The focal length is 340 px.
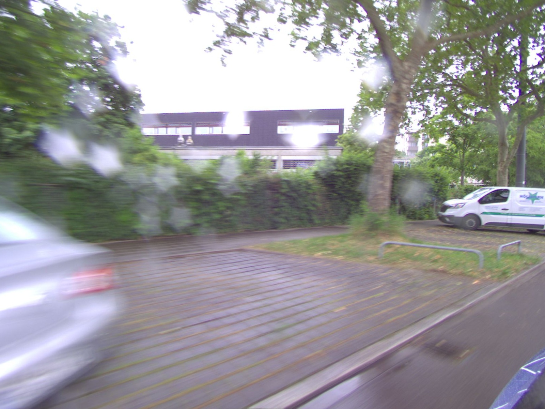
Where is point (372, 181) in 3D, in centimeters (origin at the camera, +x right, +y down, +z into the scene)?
(267, -61, 918)

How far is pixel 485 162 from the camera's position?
100 ft

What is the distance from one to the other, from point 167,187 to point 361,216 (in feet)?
17.1

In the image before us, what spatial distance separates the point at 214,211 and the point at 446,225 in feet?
37.1

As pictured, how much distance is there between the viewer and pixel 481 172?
31.3 m

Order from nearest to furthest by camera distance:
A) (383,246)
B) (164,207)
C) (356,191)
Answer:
(383,246), (164,207), (356,191)

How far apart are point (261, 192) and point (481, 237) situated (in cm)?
786

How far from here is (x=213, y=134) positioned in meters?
49.3

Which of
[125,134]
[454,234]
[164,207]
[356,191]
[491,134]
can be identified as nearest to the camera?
[164,207]

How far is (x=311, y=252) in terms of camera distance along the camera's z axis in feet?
25.4

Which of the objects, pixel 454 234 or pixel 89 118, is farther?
pixel 89 118

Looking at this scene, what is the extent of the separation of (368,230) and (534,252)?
508cm

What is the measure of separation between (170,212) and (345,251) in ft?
15.1

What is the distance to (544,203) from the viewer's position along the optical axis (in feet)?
46.4

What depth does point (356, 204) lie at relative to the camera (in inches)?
574

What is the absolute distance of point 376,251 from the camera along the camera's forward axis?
7.80 metres

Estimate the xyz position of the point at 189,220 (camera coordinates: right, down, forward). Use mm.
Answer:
(-2306, 420, 9265)

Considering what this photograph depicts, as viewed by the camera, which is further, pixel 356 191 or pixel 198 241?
pixel 356 191

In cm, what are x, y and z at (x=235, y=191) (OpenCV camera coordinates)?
(-116, -40, 1044)

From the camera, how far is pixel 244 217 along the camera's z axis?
1073 cm

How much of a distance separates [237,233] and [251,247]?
99.4 inches

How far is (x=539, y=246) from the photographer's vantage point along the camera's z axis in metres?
11.0

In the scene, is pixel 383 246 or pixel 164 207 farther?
pixel 164 207
